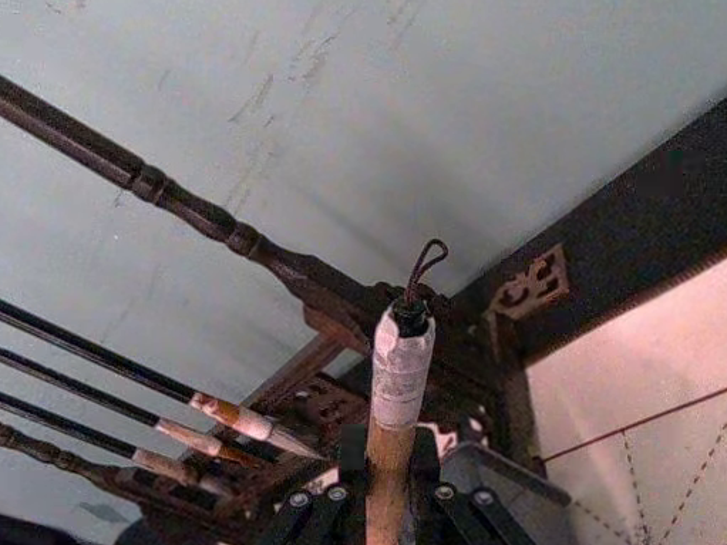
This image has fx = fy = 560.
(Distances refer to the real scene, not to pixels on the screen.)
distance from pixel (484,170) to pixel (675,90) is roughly 0.103 meters
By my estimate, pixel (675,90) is 0.278 meters from the camera.
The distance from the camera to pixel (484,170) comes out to 0.325 meters.
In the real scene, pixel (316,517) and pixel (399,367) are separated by 0.042 meters, point to point.
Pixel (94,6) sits 0.275 meters from the camera.
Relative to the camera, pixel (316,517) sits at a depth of 0.139 meters.
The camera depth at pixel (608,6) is 0.253 meters.
